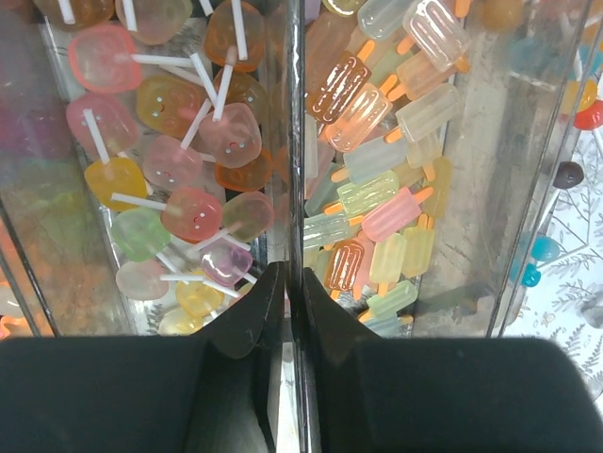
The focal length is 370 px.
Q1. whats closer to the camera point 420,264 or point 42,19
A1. point 42,19

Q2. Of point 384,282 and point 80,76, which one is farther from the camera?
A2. point 384,282

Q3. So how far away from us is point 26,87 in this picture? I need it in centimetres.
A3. 11.8

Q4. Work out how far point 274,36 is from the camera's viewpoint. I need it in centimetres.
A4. 11.8

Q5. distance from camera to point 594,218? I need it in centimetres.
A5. 21.4

